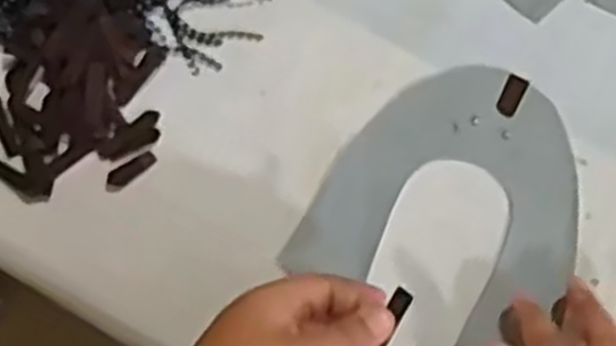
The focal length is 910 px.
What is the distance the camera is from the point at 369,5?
55.8cm

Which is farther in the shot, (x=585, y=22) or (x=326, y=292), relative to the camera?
(x=585, y=22)

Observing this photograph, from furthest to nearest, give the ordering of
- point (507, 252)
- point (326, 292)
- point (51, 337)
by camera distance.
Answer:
point (51, 337) > point (507, 252) > point (326, 292)

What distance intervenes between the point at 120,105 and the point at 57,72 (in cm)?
4.0

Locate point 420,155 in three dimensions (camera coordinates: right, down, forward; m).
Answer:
(0.065, -0.010, 0.524)

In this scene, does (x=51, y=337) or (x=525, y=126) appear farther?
(x=51, y=337)

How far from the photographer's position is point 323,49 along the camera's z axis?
0.548 m

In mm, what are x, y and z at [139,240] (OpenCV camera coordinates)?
(-95, 38, 516)

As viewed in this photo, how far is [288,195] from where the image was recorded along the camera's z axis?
51.7cm

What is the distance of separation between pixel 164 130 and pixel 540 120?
0.220 metres

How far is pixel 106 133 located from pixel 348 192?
143mm

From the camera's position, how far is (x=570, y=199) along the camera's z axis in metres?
0.517

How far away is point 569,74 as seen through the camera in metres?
0.543

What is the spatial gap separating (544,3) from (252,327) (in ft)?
0.963

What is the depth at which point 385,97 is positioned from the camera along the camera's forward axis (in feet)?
1.764

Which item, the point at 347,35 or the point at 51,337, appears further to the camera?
the point at 51,337

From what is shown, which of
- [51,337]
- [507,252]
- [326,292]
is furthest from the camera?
[51,337]

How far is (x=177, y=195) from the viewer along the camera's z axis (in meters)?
0.518

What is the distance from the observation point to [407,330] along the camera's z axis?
19.39 inches

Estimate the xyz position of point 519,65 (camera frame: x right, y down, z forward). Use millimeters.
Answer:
(128, -65, 544)

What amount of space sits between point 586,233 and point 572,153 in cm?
4.8

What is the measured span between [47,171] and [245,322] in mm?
182

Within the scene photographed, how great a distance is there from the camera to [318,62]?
0.545 metres
